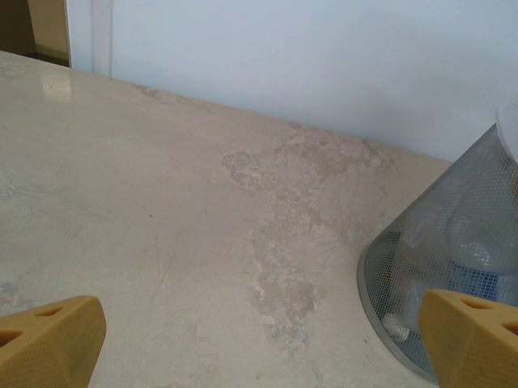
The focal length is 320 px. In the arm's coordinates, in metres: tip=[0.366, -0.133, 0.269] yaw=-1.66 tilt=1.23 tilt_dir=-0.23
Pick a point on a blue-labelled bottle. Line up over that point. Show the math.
Blue-labelled bottle: at (473, 279)
Going straight down, the gripper lands: below the image
Offset right in the image ≈ 0.242 m
Offset up in the image ≈ 0.097 m
Image right, in the arm's axes = (cos(yaw), sin(yaw)) = (cos(-1.66), sin(-1.66)) = (-0.089, -0.996)
Image up, in the arm's axes = (-sin(yaw), cos(yaw)) = (0.996, -0.089)
Move = offset right × image right + offset up × image up = 0.242 × (-0.089, -0.996) + 0.097 × (0.996, -0.089) = (0.075, -0.250) m
Target = tip + move = (0.366, -0.133) + (0.075, -0.250) = (0.441, -0.383) m
Distance to move = √(0.075² + (-0.250)²) = 0.261 m
Lined up already (within 0.02 m)? 0.261 ≥ 0.02, so no
